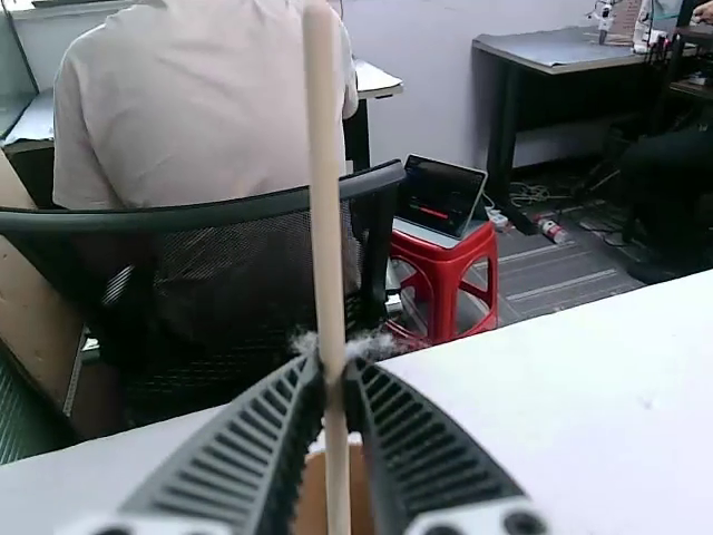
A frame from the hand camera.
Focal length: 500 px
- closer one? point (696, 367) / point (205, 489)
- Point (205, 489) is closer.
- Straight-line distance, point (628, 233) to point (286, 346)?
- Estimated: 70 inches.
- What is the distance between the camera and point (527, 337)?
- It's about 23 inches away.
- Now find how far point (696, 367) is from point (329, 147).
- 22 inches
- Now find how far point (142, 89) is from point (527, 337).
- Around 23 inches, point to point.
